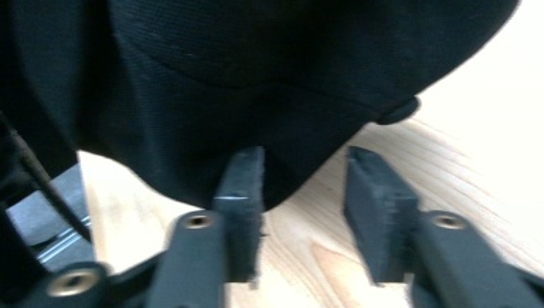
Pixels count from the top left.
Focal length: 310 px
Operator: How far into the scene is the spot at (224, 209), counting from the camera?
a: 7.4 cm
b: 3.4 cm
Robot: a: 7.4 cm
Operator: How far into the scene is the spot at (391, 256), counting from the camera?
a: 2.5 cm
b: 4.3 cm
c: 7.3 cm
d: 1.5 cm
Robot: c: 7.3 cm
Operator: How far into the scene is the spot at (454, 236), counting from the camera?
a: 1.8 cm
b: 1.0 cm
c: 3.4 cm
d: 6.3 cm
Robot: d: 6.3 cm
Operator: How far into the scene is the spot at (149, 105), counting from the camera?
a: 9.3 cm
b: 4.8 cm
Robot: a: 9.3 cm
Operator: How far into the scene is the spot at (301, 301), counting from the camera?
a: 29.7 cm
b: 16.2 cm
Robot: b: 16.2 cm
Operator: How far into the scene is the spot at (543, 48), counting from the camera?
a: 23.3 cm
b: 46.6 cm
Robot: a: 23.3 cm
Operator: Not the pixel distance, the real one: how far is the spot at (149, 105) from the spot at (454, 236)?
a: 15.8 cm
b: 53.0 cm
c: 28.9 cm
d: 8.6 cm
Robot: d: 8.6 cm
Operator: I'd like to know the distance between the spot at (522, 31) and the spot at (301, 301).
a: 14.3 cm
b: 3.6 cm
c: 7.2 cm
d: 28.4 cm
Robot: d: 28.4 cm
